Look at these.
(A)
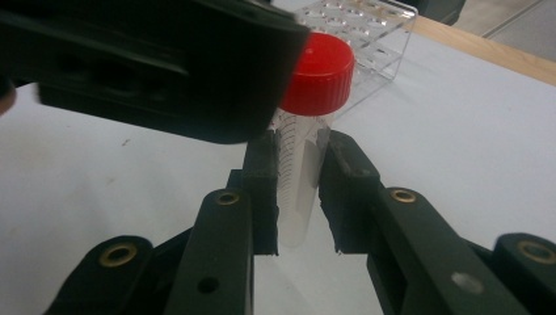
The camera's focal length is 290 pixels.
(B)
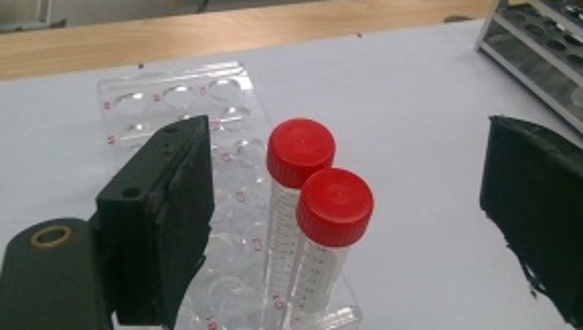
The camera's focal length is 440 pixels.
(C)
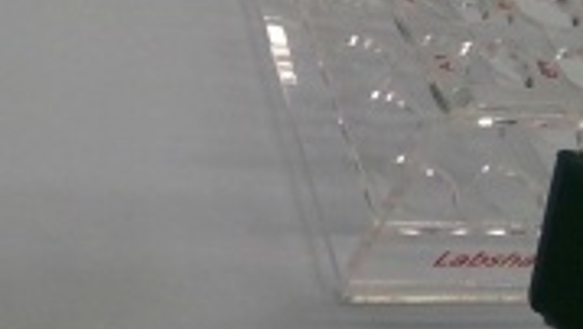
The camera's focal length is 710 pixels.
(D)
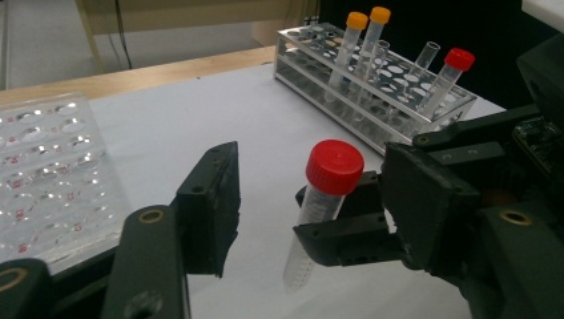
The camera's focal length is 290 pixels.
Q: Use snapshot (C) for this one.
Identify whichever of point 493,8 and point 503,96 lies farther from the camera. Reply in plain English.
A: In terms of distance to the camera, between point 493,8 and point 503,96 the larger belongs to point 493,8.
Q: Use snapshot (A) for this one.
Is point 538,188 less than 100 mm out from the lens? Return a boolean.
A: False
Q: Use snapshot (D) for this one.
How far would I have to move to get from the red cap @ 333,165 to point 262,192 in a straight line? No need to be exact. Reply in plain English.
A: The red cap @ 333,165 and point 262,192 are 184 mm apart.
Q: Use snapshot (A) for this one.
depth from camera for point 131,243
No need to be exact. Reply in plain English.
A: Relative to the camera, point 131,243 sits at a depth of 60 mm.
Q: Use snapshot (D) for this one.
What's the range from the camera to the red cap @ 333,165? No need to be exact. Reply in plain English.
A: Looking through the camera, the red cap @ 333,165 is about 104 mm away.
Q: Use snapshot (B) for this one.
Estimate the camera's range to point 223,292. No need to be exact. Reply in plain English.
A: Point 223,292 appears at a camera distance of 162 mm.
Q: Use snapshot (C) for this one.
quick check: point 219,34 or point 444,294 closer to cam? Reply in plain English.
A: Of point 219,34 and point 444,294, nearest the camera position is point 444,294.
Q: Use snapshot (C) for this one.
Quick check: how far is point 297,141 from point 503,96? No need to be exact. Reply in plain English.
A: The vector from point 297,141 to point 503,96 has a length of 89 mm.
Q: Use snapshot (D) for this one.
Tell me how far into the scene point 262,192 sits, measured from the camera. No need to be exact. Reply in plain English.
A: Point 262,192 has a depth from the camera of 282 mm.
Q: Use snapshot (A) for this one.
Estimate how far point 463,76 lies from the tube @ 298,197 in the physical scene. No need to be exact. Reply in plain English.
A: Measured in 3D, the distance from the tube @ 298,197 to point 463,76 is 309 mm.
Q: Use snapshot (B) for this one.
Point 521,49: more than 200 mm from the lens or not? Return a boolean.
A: True
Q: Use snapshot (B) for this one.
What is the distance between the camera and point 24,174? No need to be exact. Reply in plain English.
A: The distance between the lens and point 24,174 is 275 mm.
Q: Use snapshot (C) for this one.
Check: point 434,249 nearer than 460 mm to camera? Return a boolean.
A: True
